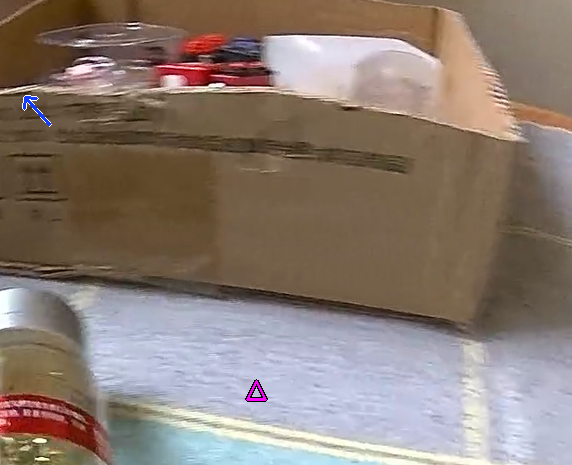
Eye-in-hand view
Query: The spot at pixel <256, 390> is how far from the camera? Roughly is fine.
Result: 21 centimetres.
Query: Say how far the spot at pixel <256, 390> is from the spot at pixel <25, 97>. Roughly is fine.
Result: 13 centimetres.
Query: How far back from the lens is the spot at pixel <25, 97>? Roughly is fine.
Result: 21 centimetres.
